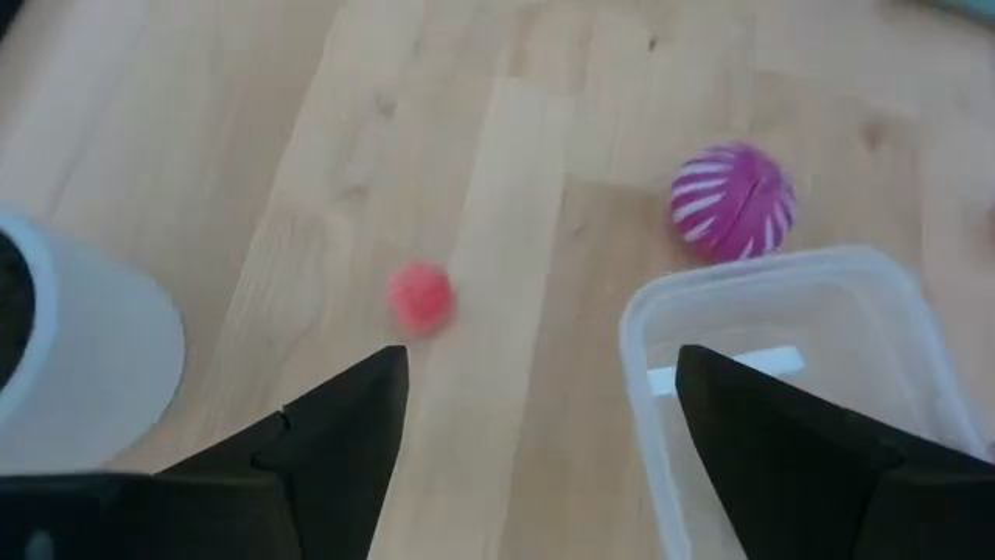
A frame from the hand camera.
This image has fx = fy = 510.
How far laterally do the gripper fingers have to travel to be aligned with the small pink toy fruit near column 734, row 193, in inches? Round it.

4 in to the right

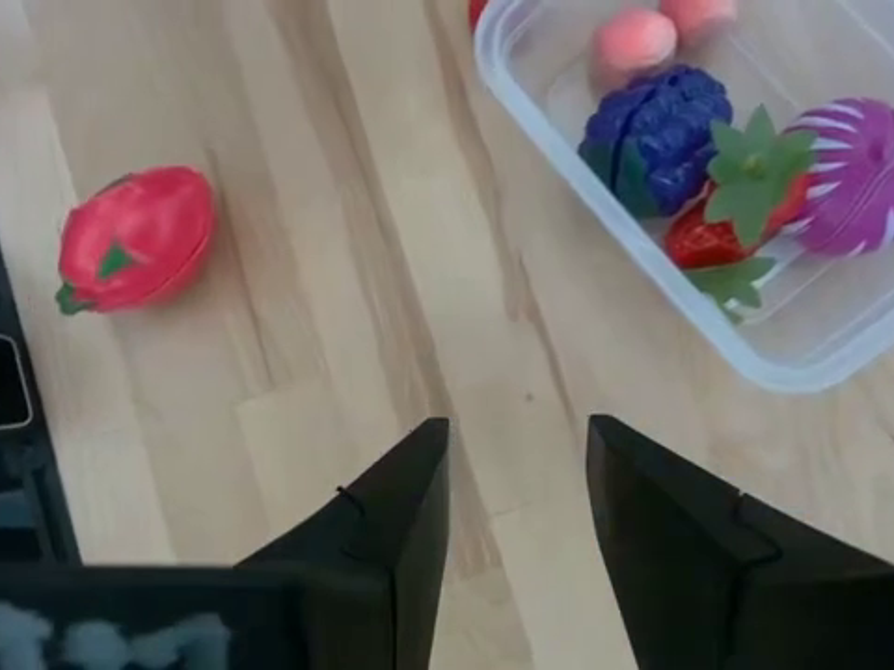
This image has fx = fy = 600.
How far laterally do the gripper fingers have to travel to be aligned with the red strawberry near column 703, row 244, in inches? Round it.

3 in to the right

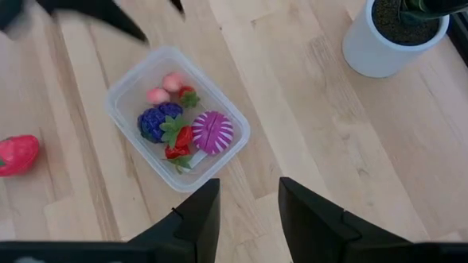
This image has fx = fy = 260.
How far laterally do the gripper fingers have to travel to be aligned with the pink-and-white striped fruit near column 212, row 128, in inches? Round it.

1 in to the left

